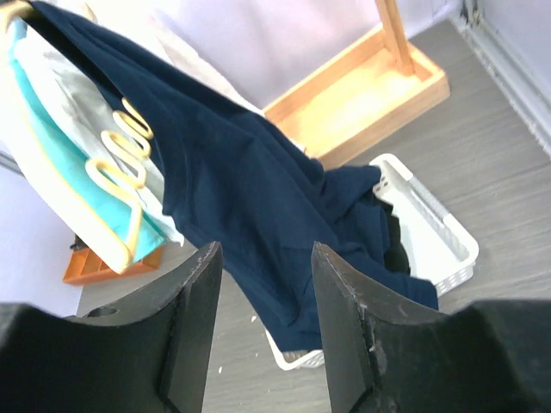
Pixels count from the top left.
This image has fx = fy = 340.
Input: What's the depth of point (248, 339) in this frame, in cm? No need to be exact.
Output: 60
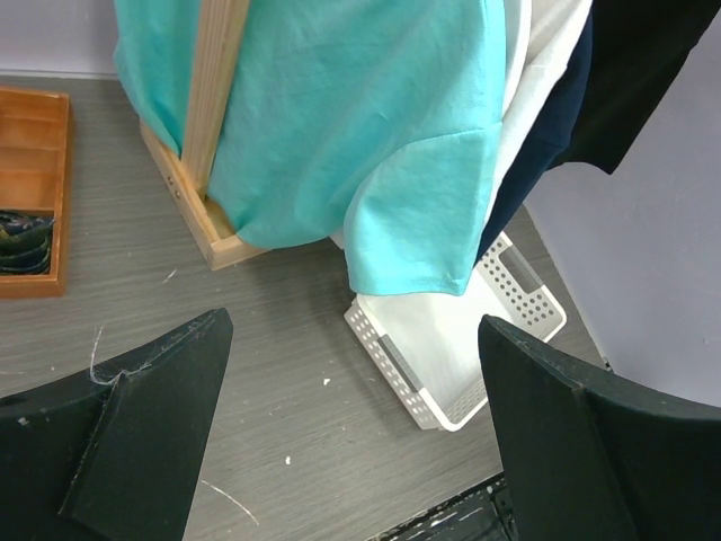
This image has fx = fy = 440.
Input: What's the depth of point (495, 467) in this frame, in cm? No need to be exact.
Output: 62
